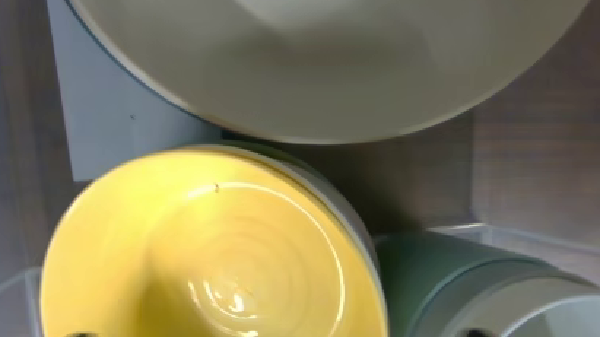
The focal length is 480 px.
Along the camera's viewing axis, the spot at [50, 117] is 22.0cm out.
The picture puts the spot at [97, 273] at a depth of 16.9cm.
Looking through the camera, the spot at [578, 331] is about 15.9cm away.
From the viewpoint of this photo, the spot at [94, 298] is 17.0cm away.
